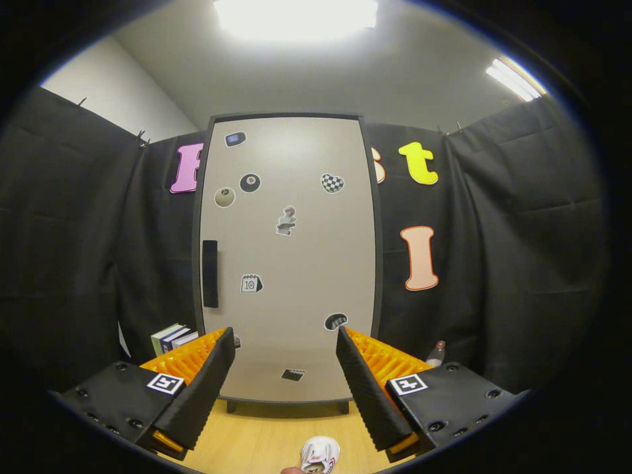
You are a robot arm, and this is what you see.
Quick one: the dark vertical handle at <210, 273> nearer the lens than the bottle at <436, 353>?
yes

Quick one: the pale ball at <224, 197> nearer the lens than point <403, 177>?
yes

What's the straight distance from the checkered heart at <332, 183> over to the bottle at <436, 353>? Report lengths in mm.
665 mm or so.

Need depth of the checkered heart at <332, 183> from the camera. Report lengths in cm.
Depth: 41.9 cm.

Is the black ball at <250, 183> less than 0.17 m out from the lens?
no

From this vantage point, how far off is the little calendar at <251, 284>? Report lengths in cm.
37.8 cm from the camera.

